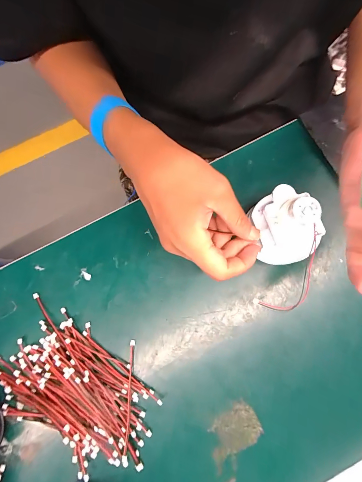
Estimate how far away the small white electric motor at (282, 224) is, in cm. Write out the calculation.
Opposite edges: (285, 184), (285, 265)
True size ≈ 7.7 cm
Size in the image = 265 − 184 = 81 px
Focal length ≈ 260 px
Distance from the camera = focal length × true size ÷ size in the image = 260 × 7.7 ÷ 81 = 24.7 cm
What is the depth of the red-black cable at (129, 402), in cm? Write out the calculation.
Opposite edges: (133, 339), (125, 466)
True size ≈ 12.8 cm
Size in the image = √((133 − 125)² + (466 − 339)²) = 127 px
Distance from the camera = focal length × true size ÷ size in the image = 260 × 12.8 ÷ 127 = 26.2 cm
